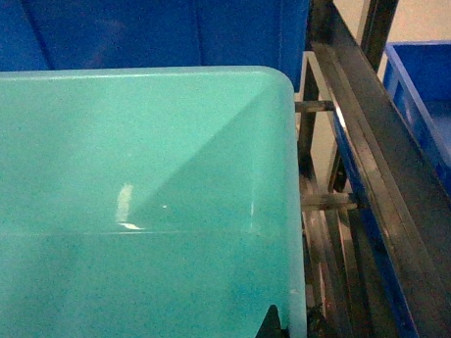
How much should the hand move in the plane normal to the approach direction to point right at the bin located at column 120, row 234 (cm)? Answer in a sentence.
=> Go 8.9 cm to the left and 4.5 cm down.
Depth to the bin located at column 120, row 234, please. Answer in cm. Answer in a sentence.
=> The depth is 22.0 cm.
